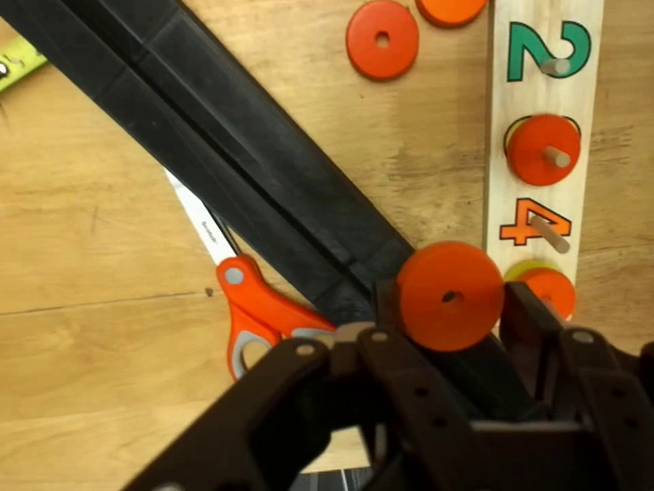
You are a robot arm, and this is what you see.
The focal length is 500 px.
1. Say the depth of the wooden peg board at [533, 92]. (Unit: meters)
That's 0.251 m.
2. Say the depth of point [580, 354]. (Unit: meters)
That's 0.113 m.
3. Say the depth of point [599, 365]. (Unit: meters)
That's 0.107 m.
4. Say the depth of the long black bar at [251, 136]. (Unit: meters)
That's 0.258 m.
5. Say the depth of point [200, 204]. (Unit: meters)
That's 0.288 m.
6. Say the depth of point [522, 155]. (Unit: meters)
That's 0.250 m.
